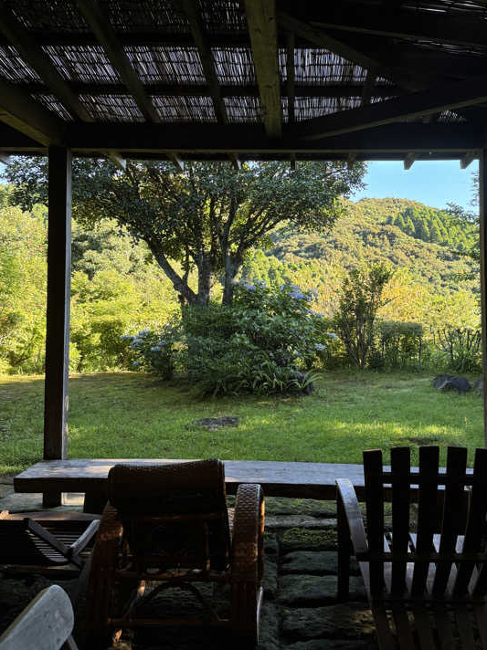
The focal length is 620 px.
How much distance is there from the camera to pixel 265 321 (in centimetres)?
956

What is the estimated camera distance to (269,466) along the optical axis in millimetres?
4051

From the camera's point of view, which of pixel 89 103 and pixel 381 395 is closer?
pixel 89 103

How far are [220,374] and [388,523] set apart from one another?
510 centimetres

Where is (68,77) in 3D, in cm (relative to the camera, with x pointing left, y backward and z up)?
(108, -378, 154)

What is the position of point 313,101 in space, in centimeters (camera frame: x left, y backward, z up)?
(-47, -401, 151)

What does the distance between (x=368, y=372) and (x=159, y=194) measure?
474 cm

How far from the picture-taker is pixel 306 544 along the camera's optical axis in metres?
3.81

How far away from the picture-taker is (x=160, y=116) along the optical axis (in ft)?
14.0

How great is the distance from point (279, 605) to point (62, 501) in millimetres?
2225

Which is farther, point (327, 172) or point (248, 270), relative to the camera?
point (248, 270)

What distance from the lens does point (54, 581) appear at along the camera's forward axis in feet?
11.3

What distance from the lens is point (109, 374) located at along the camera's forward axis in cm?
1132

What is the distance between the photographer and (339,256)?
2068cm

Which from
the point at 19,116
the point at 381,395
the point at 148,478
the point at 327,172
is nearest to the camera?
the point at 148,478

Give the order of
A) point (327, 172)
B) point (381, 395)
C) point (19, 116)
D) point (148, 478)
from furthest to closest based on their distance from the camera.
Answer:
point (327, 172) → point (381, 395) → point (19, 116) → point (148, 478)

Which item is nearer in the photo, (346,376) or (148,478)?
(148,478)

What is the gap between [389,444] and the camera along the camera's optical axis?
6656 mm

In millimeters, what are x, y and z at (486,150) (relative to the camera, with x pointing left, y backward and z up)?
(-1714, -4135, 1230)

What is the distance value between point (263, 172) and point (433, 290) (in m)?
10.1

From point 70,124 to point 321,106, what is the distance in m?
1.81

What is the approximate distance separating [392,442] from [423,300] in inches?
223

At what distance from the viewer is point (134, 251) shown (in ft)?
57.0
